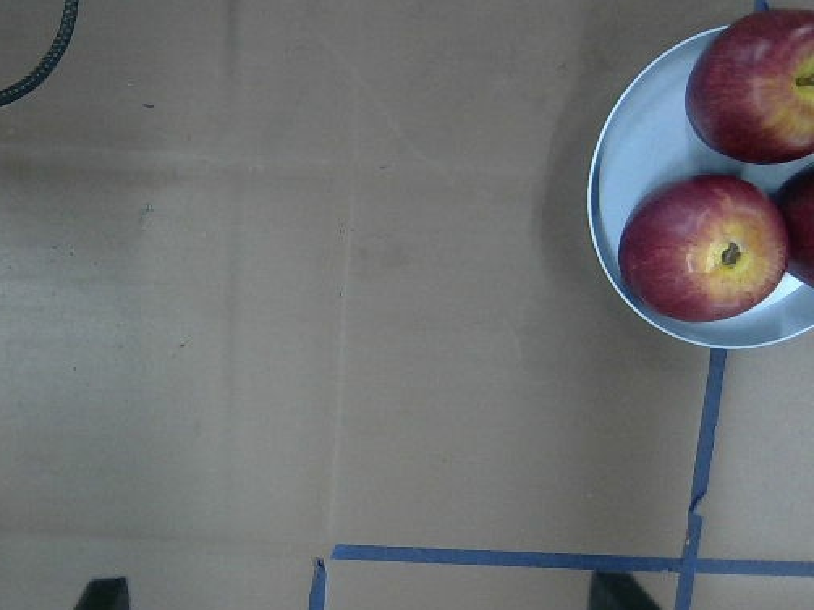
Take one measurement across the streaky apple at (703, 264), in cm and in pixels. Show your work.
Actual size ≈ 7.7 cm
Opposite edges: (703, 175), (703, 321)
Size in the image = 321 - 175 = 146 px
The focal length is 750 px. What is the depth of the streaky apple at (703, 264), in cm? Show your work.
Distance = focal length * actual size / size in the image = 750 * 7.7 / 146 = 39.6 cm
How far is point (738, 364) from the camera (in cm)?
46.2
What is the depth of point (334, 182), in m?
0.441
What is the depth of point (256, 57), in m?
0.430
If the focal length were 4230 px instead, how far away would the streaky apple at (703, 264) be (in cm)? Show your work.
Distance = focal length * actual size / size in the image = 4230 * 7.7 / 146 = 223.1 cm
